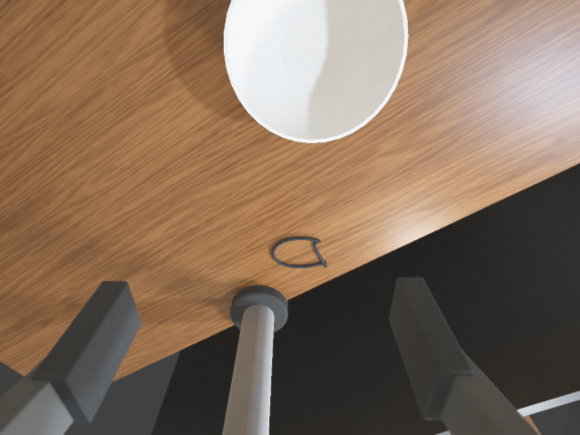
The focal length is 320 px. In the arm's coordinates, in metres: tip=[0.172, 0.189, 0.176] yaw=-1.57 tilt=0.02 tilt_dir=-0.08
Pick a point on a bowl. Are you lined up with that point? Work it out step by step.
Bowl: pixel (314, 62)
Where the gripper would land: (280, 126)
Gap right in the picture: about 0.037 m
Gap up in the picture: about 0.056 m
Picture right, in the arm's axes = (cos(yaw), sin(yaw)) = (cos(-1.57), sin(-1.57)) = (0.001, -1.000)
Picture up, in the arm's axes = (-sin(yaw), cos(yaw)) = (1.000, 0.001)
Move = gap right * picture right + gap up * picture up = 0.037 * (0.001, -1.000) + 0.056 * (1.000, 0.001) = (0.056, -0.037) m
Target = tip + move = (0.172, 0.189) + (0.056, -0.037) = (0.228, 0.152) m
Length of the move = sqrt(0.056^2 + (-0.037)^2) = 0.067 m
Lined up (within 0.02 m)? 0.067 >= 0.02, so no
